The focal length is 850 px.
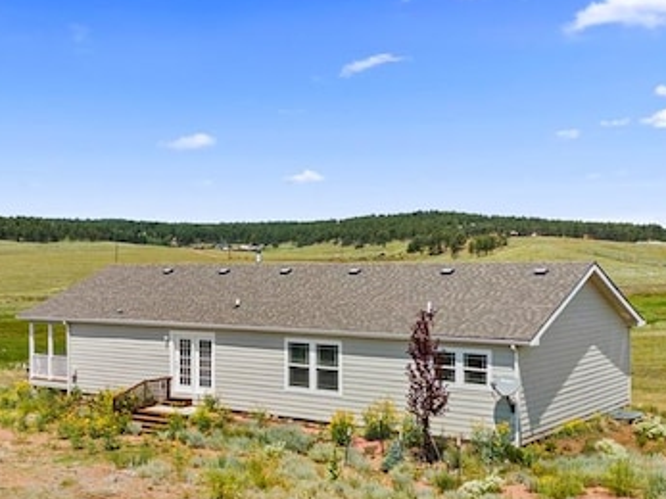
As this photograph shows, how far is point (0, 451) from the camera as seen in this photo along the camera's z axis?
1889 cm

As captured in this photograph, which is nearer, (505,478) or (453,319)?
(505,478)

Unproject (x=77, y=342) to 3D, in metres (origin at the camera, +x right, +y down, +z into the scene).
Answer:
(-7.94, 2.90, 26.17)

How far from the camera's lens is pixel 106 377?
83.5 feet

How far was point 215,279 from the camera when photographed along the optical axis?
86.1 feet

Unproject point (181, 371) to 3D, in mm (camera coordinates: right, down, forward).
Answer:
(-4327, 3478, 24105)

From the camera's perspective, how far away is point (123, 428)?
2129cm

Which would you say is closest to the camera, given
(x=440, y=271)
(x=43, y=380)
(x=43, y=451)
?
(x=43, y=451)

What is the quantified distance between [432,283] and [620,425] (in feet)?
19.4

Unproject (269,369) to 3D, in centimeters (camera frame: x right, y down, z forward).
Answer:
(-168, 316, 2237)

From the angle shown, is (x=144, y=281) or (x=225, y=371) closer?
(x=225, y=371)

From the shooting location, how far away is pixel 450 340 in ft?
63.8

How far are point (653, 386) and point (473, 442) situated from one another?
13679 millimetres

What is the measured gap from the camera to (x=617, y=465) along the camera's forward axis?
16.4 m

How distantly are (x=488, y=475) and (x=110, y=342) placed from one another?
1336cm

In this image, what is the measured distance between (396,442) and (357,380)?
3.09 metres

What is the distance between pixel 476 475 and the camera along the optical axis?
16.5 meters

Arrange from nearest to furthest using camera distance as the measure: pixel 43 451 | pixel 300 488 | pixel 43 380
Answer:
pixel 300 488 → pixel 43 451 → pixel 43 380

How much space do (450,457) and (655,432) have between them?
5659 mm

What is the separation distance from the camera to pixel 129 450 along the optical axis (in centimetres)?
1898

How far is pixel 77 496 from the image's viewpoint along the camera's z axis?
1498cm

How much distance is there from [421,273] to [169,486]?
992 cm
